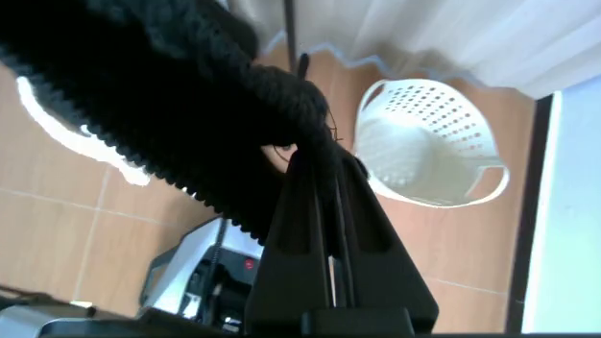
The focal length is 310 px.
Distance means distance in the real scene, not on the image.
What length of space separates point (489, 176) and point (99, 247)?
56.93 inches

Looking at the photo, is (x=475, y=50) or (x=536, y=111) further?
(x=536, y=111)

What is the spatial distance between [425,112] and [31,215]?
1570mm

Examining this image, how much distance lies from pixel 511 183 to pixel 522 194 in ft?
0.19

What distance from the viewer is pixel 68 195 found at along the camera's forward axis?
1235 millimetres

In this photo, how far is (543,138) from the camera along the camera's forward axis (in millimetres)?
1185

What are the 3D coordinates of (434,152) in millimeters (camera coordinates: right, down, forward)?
(519, -65, 1212)

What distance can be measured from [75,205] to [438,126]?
1.43 meters

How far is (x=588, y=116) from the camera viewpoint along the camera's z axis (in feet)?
3.33

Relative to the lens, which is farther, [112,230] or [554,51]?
[112,230]

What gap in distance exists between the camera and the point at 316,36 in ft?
3.83

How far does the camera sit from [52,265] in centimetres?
119.7

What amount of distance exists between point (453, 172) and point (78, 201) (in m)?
1.42

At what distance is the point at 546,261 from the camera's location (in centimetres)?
106.2

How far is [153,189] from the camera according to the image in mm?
1244

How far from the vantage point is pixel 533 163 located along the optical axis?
3.963ft

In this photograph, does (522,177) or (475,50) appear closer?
(475,50)

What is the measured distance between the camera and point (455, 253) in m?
1.21

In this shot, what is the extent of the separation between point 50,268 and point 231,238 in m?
0.81

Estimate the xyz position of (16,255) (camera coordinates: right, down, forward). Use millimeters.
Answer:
(-1099, 337, 1195)

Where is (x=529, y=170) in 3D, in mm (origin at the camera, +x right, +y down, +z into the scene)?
(899, 6, 1224)
